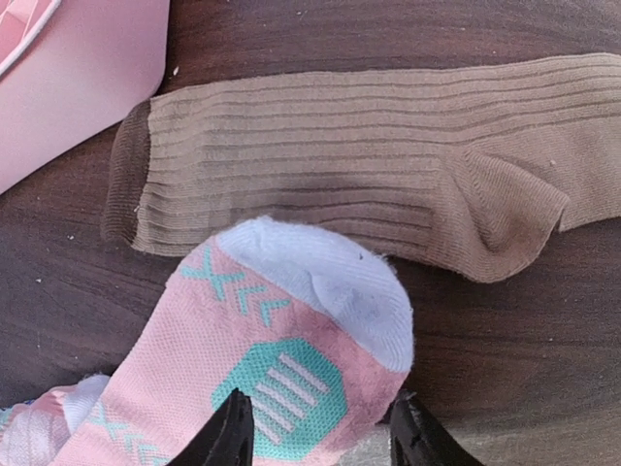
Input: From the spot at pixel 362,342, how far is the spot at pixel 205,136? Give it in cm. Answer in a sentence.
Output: That's roughly 10.6 cm.
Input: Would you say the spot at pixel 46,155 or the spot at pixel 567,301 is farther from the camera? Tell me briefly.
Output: The spot at pixel 46,155, I'd say.
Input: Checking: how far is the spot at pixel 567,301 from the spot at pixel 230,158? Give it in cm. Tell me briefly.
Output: Just about 15.2 cm.
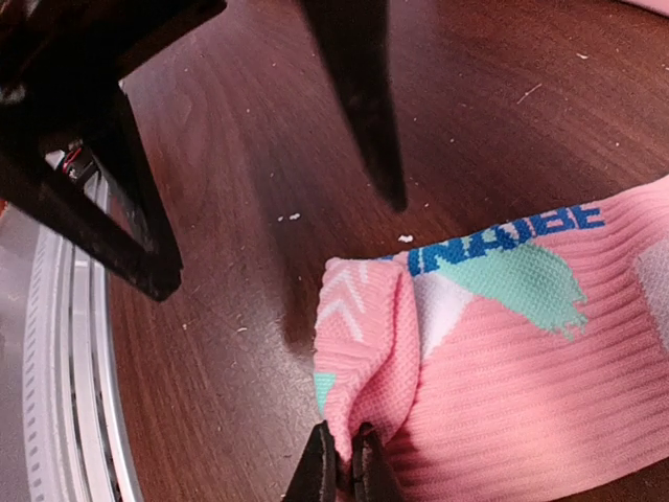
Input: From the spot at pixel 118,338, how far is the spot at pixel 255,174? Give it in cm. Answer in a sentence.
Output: That's roughly 11.7 cm.
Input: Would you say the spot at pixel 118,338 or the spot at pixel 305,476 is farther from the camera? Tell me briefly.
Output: The spot at pixel 118,338, I'd say.
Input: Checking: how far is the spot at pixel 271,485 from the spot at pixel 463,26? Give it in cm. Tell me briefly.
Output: Just about 23.9 cm.
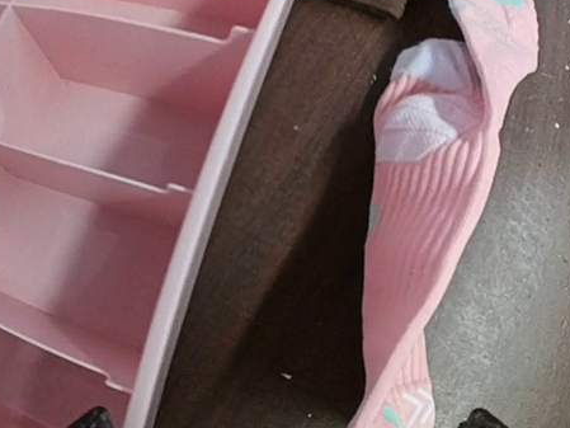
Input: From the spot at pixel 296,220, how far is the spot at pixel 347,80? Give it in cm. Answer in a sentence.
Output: That's roughly 8.3 cm.
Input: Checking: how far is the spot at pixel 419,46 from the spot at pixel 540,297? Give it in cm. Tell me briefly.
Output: Just about 15.1 cm.
